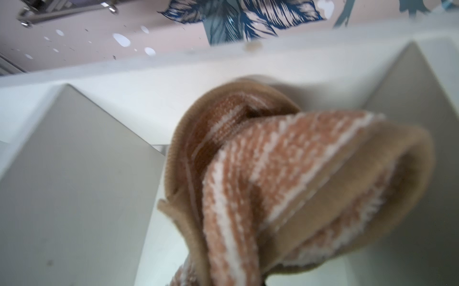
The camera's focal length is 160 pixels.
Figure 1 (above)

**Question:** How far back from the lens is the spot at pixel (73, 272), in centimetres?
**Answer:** 9.9 cm from the camera.

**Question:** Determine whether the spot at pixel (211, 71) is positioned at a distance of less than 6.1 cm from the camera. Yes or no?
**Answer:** No

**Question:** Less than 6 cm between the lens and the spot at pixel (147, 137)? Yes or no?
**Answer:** No

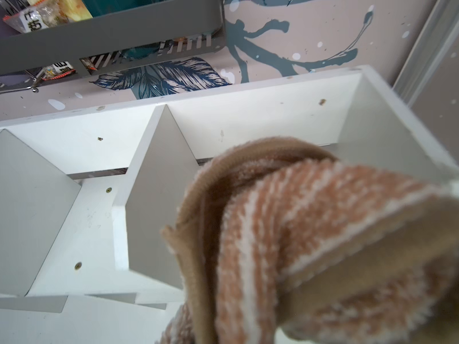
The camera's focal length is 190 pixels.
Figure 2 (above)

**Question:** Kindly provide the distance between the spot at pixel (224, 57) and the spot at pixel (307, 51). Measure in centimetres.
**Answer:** 19.3 cm or so.

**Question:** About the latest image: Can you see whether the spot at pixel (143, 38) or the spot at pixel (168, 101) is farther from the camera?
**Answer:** The spot at pixel (143, 38) is more distant.

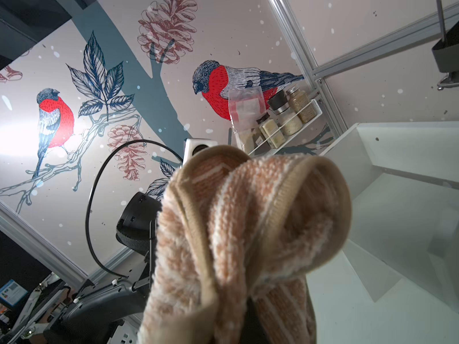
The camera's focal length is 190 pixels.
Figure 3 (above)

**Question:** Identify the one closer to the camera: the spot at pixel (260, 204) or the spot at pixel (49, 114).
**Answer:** It's the spot at pixel (260, 204).

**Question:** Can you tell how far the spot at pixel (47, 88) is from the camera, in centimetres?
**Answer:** The depth is 52.4 cm.

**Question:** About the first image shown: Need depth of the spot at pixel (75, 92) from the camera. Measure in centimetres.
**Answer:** Approximately 10.1 cm.

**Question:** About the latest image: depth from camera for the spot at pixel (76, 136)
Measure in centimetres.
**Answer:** It's roughly 55.7 cm from the lens.

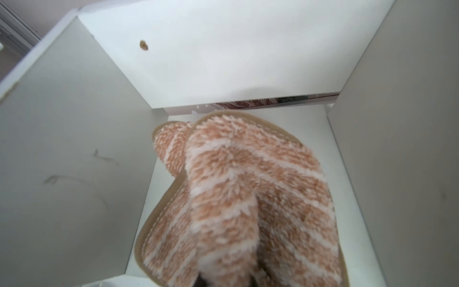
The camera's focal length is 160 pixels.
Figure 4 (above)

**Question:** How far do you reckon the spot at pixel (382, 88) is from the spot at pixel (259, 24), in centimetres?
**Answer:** Approximately 8.1 cm.

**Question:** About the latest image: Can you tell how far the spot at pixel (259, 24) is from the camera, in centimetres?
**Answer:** 9.3 cm.

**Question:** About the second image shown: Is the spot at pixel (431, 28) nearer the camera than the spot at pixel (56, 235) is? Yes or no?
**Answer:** No

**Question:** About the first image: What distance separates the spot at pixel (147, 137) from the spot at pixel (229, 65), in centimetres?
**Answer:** Roughly 10.9 cm.

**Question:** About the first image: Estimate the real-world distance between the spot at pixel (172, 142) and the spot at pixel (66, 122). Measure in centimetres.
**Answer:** Around 7.6 cm, point to point.

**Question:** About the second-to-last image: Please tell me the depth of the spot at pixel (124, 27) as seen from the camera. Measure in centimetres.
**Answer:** Roughly 55.0 cm.

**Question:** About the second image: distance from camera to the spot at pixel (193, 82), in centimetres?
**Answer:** Maybe 48.0 cm.

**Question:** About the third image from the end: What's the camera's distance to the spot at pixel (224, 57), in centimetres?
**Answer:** Depth: 43.9 cm.

